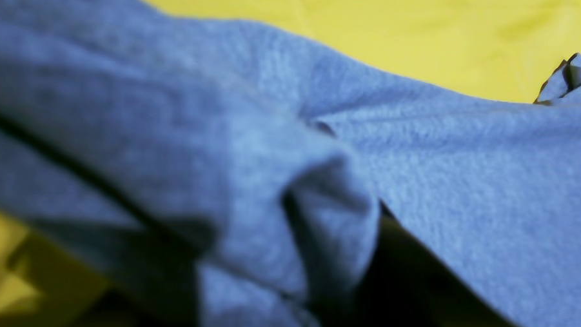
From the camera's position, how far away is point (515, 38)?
14.89 inches

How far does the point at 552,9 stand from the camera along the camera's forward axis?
0.438m

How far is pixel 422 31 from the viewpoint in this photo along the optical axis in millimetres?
319

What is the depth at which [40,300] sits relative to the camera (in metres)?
0.136

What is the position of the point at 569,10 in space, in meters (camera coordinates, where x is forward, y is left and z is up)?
(0.458, -0.361, 0.198)

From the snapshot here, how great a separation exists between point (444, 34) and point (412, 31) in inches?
1.56

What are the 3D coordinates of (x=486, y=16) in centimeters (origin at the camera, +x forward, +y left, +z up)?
(37.4, -20.6, 15.5)

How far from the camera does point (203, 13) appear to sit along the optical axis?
0.238 m

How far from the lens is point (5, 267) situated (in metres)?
0.145

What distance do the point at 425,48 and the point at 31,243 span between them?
0.311m

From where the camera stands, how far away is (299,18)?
0.880 feet

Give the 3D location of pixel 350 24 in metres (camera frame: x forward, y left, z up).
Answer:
(0.286, -0.048, 0.112)

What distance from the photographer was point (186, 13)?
0.766 ft

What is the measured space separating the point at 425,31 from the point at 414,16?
1.8 cm

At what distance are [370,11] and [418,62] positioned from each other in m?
0.060

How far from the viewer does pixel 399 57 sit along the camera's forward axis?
292 mm

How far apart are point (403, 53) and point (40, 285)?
28.8 cm
